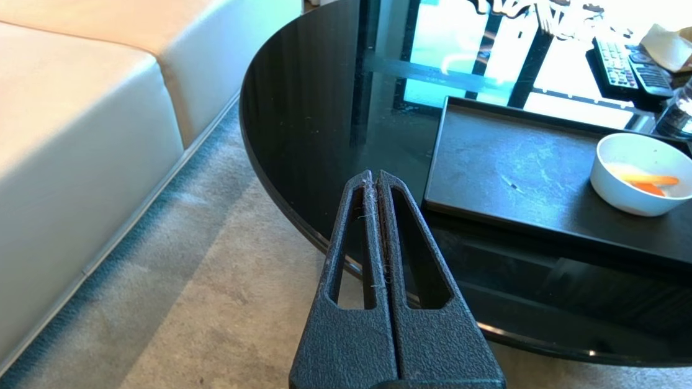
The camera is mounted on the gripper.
How far is the point at (472, 192) from where the picture was taken? Give it in cm. -> 52.7 centimeters
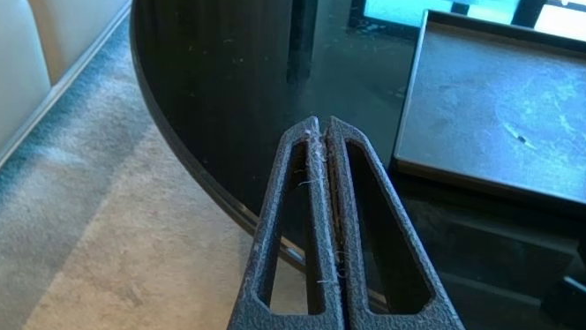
How far is the point at (80, 231) from where the picture was taken? Give it in cm. -> 97.6 centimeters
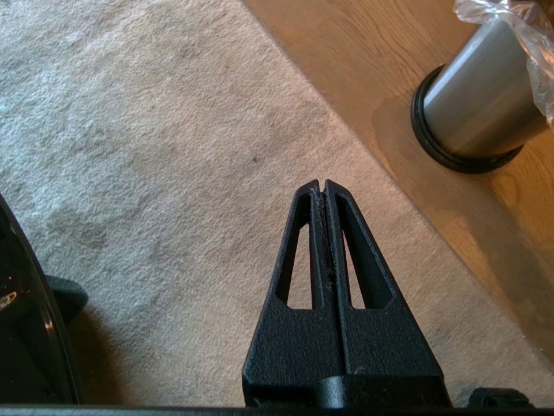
How far is the trash bin near (477, 109) from where the picture was taken? Give it in cm. -> 59.9 centimeters
